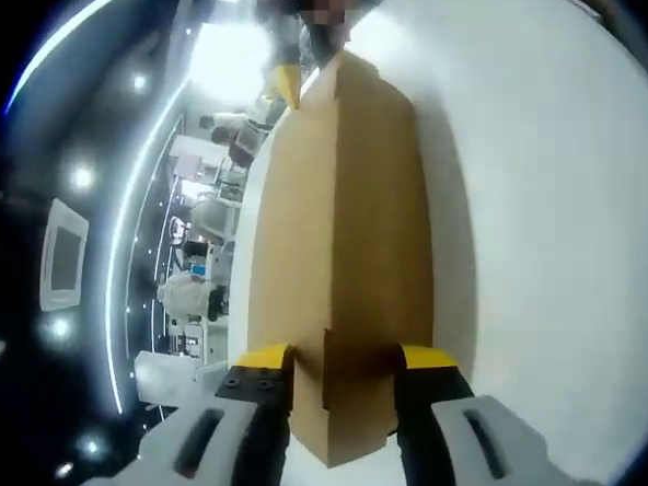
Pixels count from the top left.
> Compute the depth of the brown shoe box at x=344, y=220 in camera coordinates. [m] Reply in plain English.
From the lens, the brown shoe box at x=344, y=220 is about 0.116 m away.
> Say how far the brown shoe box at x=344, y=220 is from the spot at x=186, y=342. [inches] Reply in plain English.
The distance from the brown shoe box at x=344, y=220 to the spot at x=186, y=342 is 208.1 in.
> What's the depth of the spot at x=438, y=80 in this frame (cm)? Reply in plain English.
The distance from the camera to the spot at x=438, y=80 is 16.7 cm.
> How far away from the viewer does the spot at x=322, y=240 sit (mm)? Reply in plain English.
The distance between the lens and the spot at x=322, y=240 is 117 mm.
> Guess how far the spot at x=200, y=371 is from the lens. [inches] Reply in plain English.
The range from the camera to the spot at x=200, y=371 is 31.0 in.
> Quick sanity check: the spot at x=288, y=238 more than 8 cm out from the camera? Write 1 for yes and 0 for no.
1
